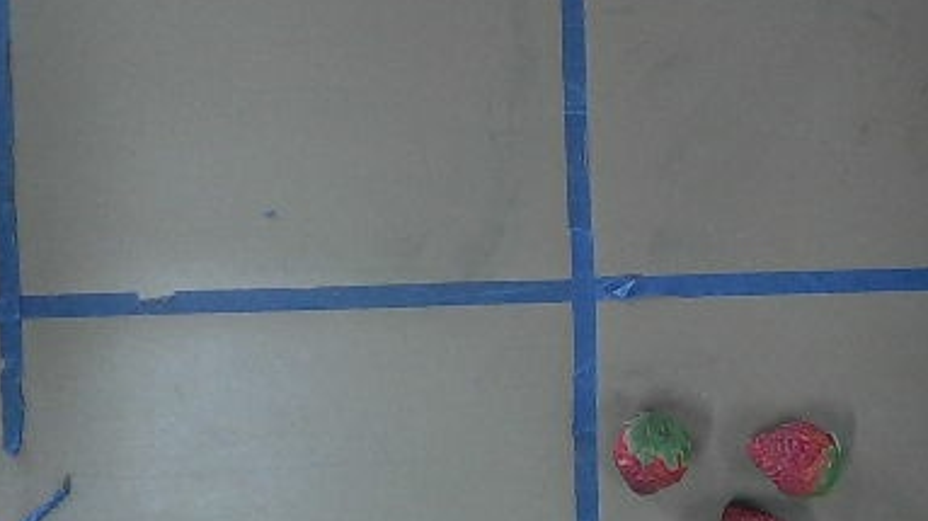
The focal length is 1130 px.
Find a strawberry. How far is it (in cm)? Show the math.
Pixel: (795, 454)
Edge pixels: (773, 429), (829, 485)
Span in the image = √((829 - 773)² + (485 - 429)²) = 79 px
Physical span ≈ 3.2 cm
Depth = focal length × physical span / span in the image = 1130 × 3.2 / 79 = 45.8 cm
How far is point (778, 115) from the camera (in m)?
0.484
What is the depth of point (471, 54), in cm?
47.9
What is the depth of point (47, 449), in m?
0.481
